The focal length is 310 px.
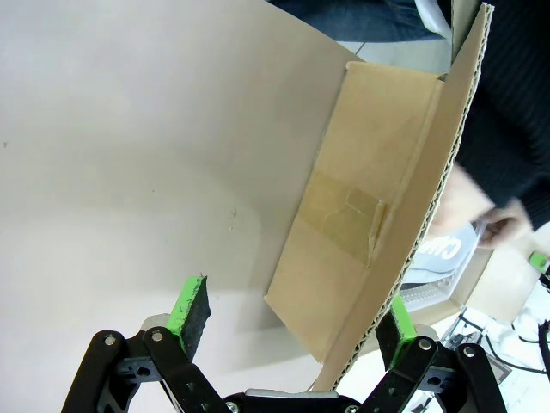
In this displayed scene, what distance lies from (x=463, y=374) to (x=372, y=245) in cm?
14.2

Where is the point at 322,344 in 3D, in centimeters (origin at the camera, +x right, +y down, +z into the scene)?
(4.0, 11.2, 24.3)

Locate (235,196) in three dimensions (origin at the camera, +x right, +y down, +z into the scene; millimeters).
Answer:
(-33, -12, 262)

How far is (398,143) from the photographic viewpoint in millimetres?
207

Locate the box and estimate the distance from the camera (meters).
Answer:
(361, 172), 0.235 meters

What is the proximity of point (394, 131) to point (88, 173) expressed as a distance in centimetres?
22.1

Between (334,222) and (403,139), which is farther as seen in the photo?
(334,222)

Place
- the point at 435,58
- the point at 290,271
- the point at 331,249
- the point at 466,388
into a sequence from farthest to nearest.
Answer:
1. the point at 435,58
2. the point at 290,271
3. the point at 331,249
4. the point at 466,388

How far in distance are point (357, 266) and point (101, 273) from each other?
0.203 m

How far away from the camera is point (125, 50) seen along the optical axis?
170 millimetres

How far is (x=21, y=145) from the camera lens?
156 millimetres

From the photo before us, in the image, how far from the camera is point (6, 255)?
0.566 feet

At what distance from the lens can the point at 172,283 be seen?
0.262 metres

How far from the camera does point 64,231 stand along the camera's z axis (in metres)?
0.195

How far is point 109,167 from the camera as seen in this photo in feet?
0.648

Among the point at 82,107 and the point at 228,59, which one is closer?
the point at 82,107

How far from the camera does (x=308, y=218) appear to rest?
28.5 cm

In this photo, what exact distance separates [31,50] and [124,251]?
168 millimetres
